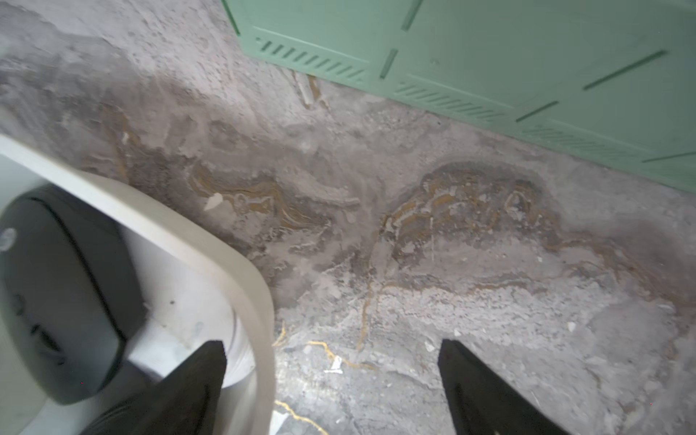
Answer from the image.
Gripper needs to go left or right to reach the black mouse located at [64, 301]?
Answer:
Left, that's it.
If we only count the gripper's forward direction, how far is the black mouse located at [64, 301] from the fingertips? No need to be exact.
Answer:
Roughly 6 millimetres.
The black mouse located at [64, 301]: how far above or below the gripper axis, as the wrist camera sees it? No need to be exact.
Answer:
Moving 18 millimetres up aligns it.
